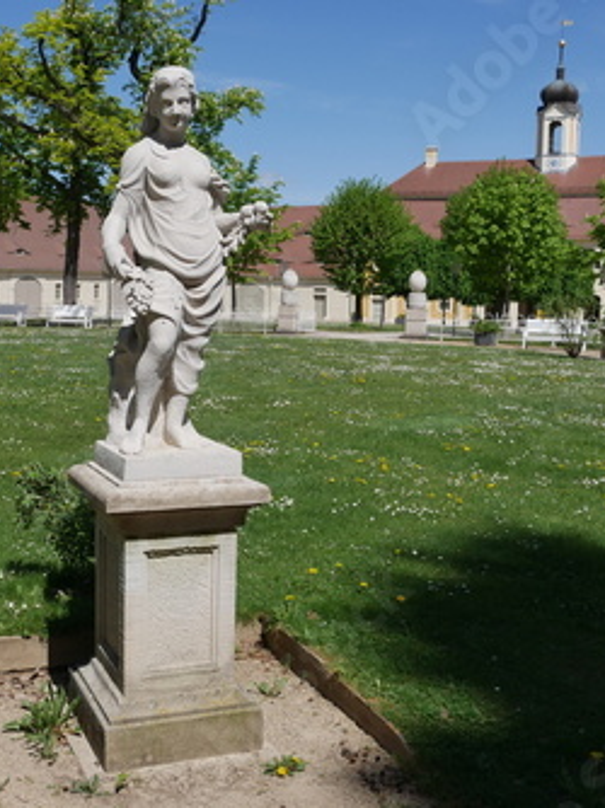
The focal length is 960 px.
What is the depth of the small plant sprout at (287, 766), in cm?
442.6
